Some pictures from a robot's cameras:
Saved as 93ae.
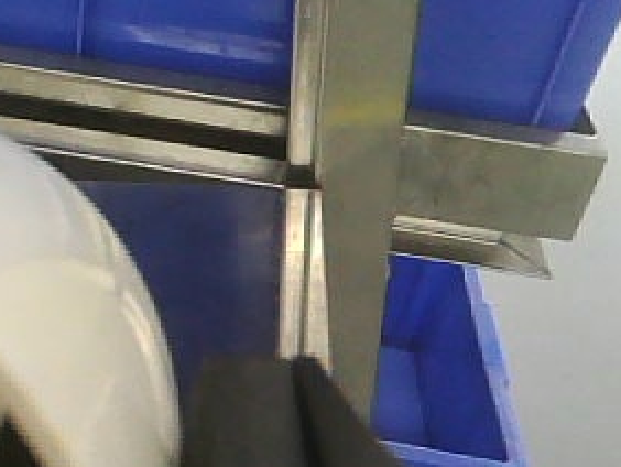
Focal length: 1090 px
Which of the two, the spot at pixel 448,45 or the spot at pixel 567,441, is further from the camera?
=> spot at pixel 567,441
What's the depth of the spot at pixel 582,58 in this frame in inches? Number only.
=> 25.8
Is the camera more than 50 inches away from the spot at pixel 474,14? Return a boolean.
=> False
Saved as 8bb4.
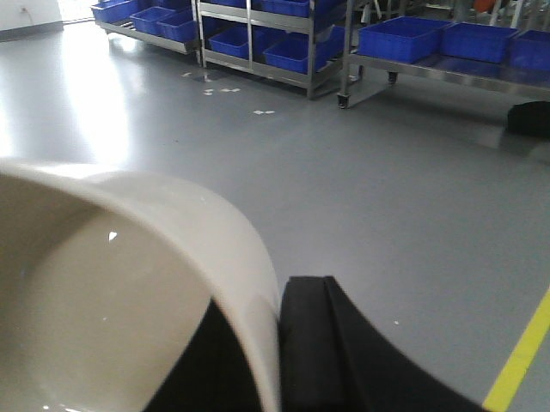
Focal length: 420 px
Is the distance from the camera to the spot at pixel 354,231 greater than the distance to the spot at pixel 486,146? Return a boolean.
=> False
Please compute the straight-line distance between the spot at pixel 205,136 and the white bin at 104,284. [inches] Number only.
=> 98.6
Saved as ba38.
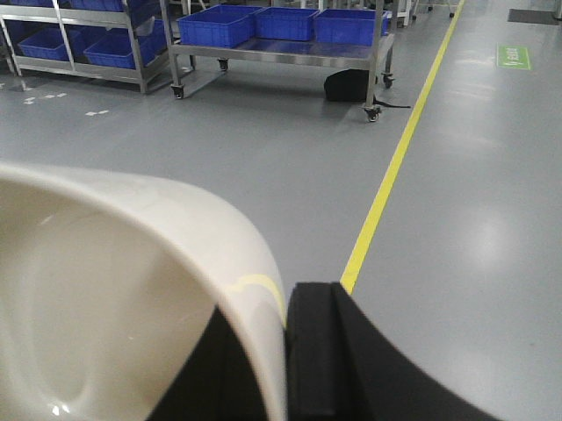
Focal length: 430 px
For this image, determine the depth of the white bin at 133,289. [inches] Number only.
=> 6.0
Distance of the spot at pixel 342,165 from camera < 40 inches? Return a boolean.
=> False
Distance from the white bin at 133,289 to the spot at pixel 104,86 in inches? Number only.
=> 139.3
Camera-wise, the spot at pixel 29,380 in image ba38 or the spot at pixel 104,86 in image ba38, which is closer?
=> spot at pixel 29,380 in image ba38
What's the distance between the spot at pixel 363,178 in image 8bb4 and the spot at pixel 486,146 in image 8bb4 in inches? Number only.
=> 31.4
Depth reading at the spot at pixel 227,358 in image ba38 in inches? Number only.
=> 3.2
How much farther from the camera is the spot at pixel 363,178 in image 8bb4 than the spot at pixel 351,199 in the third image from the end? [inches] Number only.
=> 59.6
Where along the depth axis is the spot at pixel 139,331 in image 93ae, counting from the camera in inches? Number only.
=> 4.4
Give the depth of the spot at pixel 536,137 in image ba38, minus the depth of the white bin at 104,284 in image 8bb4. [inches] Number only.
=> 87.0
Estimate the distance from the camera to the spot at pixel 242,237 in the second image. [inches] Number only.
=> 4.8
